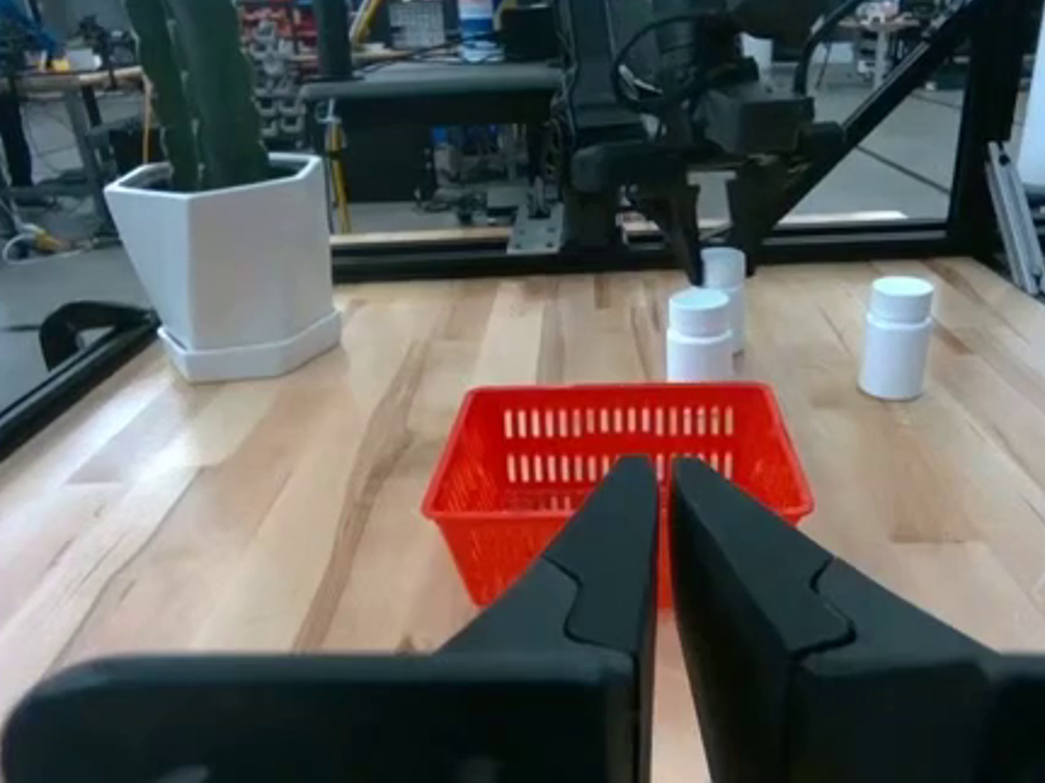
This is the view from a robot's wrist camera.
> How far should the jaws open to grab the bottle @ (900, 323)? Use cm. No need to be exact. Digits only.
4
> Can you tell how far the bottle @ (900, 323) is from the camera? Use cm. No need to be exact. Digits only.
49
> How far does the red basket lie from the point of view of this shot? Use cm. No need to be exact. Digits only.
40
> Along whichever side is longest, how long is the bottle @ (900, 323)? Use cm. No need to be exact. Digits only.
8
